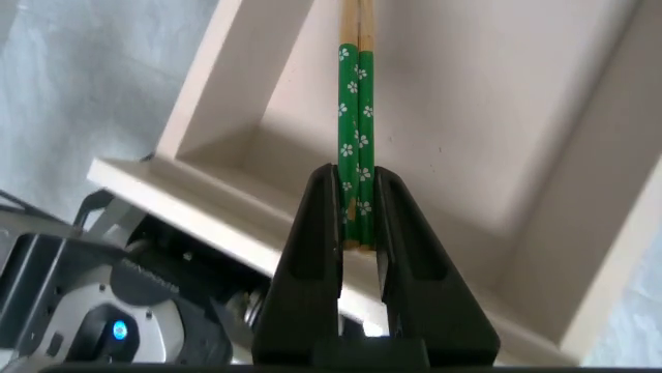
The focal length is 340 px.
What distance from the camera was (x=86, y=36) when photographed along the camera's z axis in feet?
2.91

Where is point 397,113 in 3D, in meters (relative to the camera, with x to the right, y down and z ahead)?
(0.079, -0.082, 0.391)

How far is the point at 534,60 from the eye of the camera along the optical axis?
14.60 inches

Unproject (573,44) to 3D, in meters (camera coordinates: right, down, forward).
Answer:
(0.265, -0.152, 0.364)

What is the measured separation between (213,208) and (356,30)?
6.76 inches

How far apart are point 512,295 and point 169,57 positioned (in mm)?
891

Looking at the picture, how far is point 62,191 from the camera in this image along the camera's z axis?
3.096ft

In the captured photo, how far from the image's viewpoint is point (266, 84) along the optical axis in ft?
1.26

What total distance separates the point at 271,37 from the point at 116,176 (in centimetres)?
19.8

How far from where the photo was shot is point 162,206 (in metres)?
0.25

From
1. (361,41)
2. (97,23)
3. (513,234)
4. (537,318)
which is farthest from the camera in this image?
(97,23)

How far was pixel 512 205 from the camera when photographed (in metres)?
0.37

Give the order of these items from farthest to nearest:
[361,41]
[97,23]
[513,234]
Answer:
[97,23], [513,234], [361,41]

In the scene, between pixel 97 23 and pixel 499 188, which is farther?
pixel 97 23

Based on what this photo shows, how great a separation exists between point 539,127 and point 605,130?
0.07 meters

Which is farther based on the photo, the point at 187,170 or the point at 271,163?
the point at 271,163

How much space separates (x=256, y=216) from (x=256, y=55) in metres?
0.17

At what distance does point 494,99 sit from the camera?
14.82 inches

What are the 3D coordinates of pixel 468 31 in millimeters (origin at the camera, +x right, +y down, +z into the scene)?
(158, -174, 382)

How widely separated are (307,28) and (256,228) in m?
0.27

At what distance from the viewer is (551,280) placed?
0.28m

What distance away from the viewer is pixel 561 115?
36.3 centimetres
